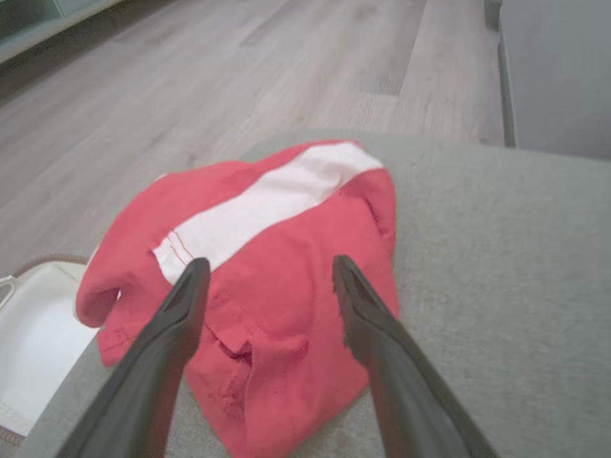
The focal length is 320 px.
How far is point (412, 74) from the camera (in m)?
1.09
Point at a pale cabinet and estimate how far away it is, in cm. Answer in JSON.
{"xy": [3, 30], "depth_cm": 131.9}
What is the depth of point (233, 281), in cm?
16.6
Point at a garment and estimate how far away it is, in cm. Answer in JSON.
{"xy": [269, 302], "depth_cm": 15.8}
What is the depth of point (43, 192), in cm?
92.6
